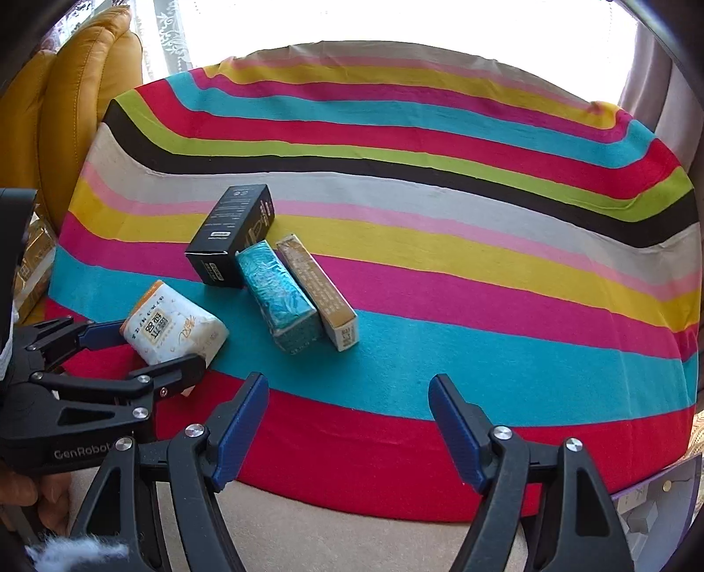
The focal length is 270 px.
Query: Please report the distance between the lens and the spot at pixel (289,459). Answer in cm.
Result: 13 cm
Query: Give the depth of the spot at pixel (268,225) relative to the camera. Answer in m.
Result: 0.22 m
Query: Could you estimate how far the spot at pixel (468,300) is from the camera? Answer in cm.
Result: 18 cm
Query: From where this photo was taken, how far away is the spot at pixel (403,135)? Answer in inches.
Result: 13 in
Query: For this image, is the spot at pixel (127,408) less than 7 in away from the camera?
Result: Yes
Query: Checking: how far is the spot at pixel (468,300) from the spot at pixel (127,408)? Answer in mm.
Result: 207 mm
